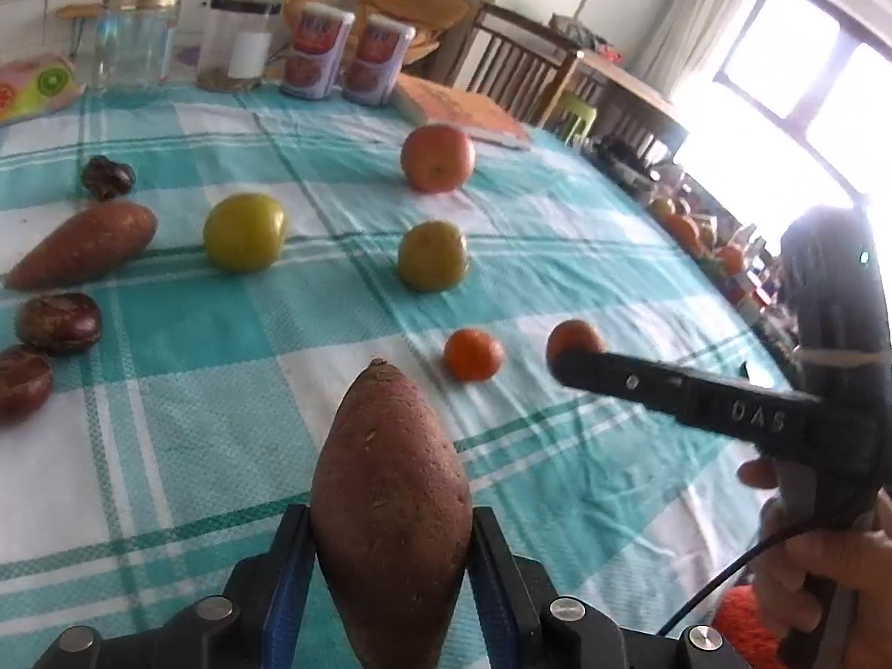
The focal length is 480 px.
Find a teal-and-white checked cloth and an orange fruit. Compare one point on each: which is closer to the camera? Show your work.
Teal-and-white checked cloth: at (159, 468), depth ≈ 18.4 cm
Orange fruit: at (471, 353), depth ≈ 26.0 cm
Compare the depths: 18.4 < 26.0
Closer: teal-and-white checked cloth
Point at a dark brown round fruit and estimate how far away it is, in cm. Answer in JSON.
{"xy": [65, 322], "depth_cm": 17.8}
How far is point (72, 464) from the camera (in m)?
0.168
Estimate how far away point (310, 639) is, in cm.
16.3
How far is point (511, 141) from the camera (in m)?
0.592
